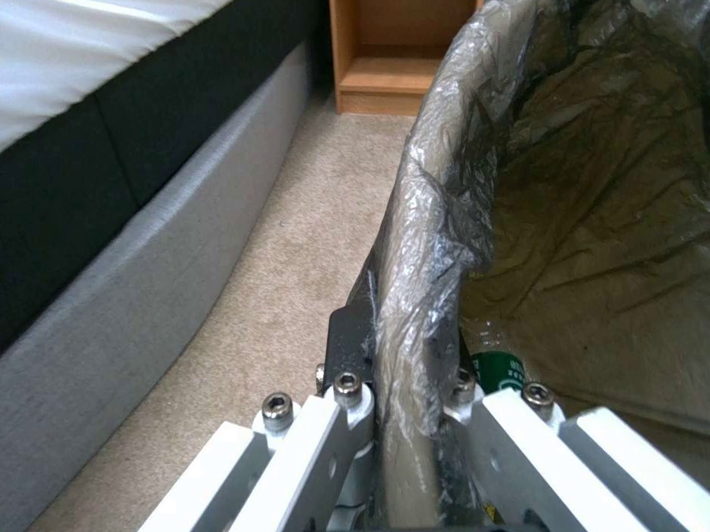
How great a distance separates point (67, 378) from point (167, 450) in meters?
0.135

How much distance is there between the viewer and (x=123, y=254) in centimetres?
47.0

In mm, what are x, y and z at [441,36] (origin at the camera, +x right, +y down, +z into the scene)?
(292, -582, 1247)

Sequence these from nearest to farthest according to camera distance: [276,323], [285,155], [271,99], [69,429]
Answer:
[69,429], [276,323], [271,99], [285,155]

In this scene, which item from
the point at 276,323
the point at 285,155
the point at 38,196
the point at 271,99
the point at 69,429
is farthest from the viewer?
the point at 285,155

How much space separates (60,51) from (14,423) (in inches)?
11.60

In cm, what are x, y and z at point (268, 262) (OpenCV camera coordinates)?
(-16.7, -0.4, 71.2)

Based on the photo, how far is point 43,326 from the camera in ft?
1.311

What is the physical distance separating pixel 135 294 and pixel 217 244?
17.1 cm

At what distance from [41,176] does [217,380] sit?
0.291 meters

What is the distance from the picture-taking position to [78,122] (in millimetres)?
406

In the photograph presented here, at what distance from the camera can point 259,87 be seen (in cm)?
76.9

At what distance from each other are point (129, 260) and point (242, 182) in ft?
0.892

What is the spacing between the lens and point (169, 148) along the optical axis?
540 mm

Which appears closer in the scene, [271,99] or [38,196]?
[38,196]

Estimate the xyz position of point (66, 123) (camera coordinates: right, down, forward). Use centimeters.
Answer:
(-30.8, -11.4, 39.2)

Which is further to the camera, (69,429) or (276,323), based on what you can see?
(276,323)

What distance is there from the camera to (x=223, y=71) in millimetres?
623

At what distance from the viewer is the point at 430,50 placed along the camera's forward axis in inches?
48.86

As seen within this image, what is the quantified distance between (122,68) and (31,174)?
12.6cm

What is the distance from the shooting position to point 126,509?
1.462 feet

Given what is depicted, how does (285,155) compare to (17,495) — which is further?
(285,155)

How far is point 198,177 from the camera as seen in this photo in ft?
1.904
